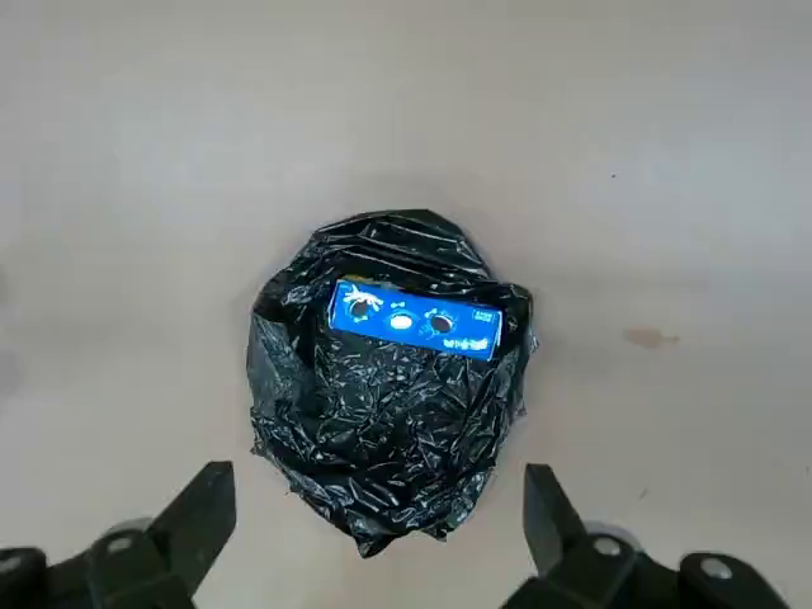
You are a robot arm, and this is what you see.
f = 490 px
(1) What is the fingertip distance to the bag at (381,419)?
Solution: About 44.6 cm.
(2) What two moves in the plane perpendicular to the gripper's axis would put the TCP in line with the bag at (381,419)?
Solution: 3.2 cm to the left, then 13.4 cm down.
